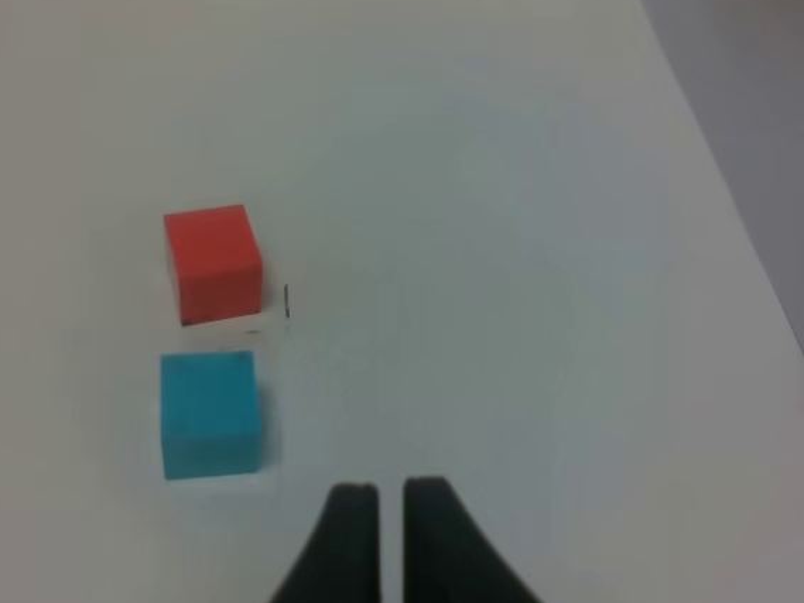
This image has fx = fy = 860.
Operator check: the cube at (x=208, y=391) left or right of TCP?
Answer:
left
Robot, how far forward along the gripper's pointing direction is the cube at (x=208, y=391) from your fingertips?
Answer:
about 8.8 in
